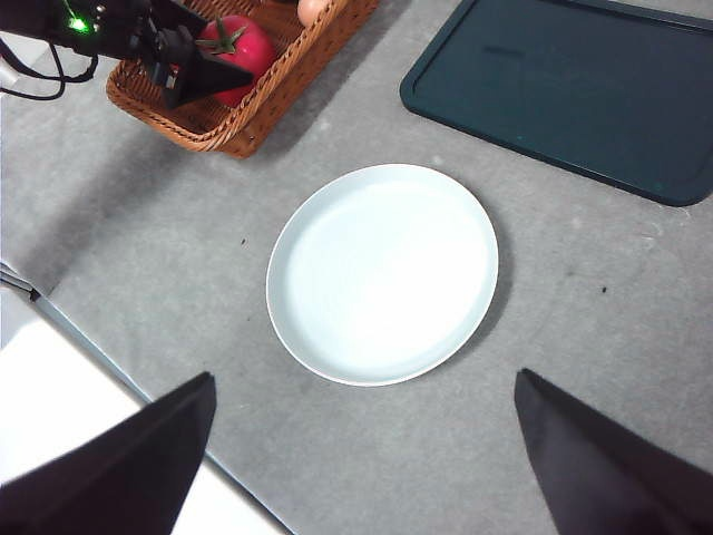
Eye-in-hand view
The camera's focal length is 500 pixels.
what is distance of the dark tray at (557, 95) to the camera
0.417 m
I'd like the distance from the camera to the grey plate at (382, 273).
0.400 m
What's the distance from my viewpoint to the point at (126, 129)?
0.575 m
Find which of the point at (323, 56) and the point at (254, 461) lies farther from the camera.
the point at (323, 56)
